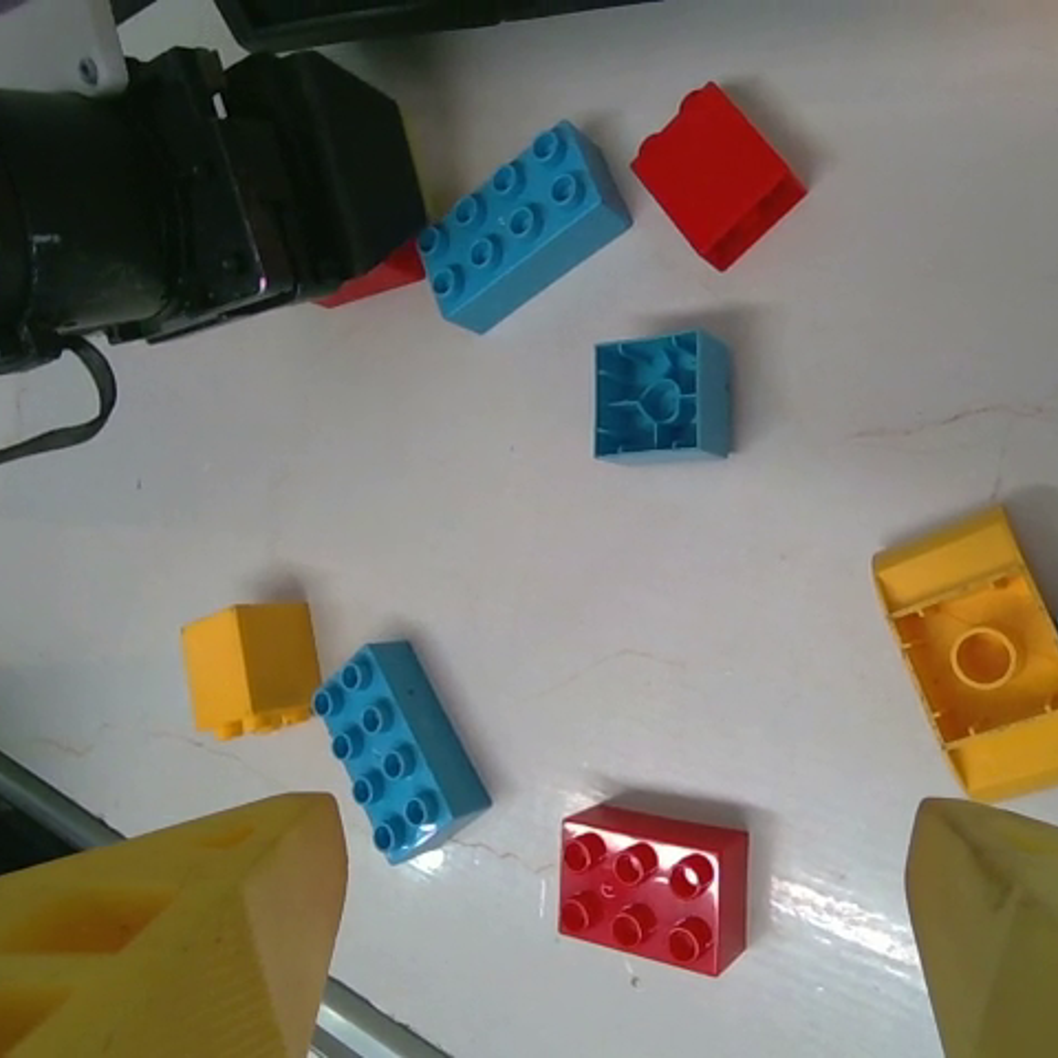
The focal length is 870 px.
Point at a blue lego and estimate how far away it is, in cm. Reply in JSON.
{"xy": [547, 210], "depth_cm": 25.4}
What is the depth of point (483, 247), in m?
0.263
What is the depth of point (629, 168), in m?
0.262
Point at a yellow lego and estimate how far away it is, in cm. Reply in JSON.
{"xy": [1012, 717], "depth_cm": 18.3}
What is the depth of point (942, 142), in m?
0.216
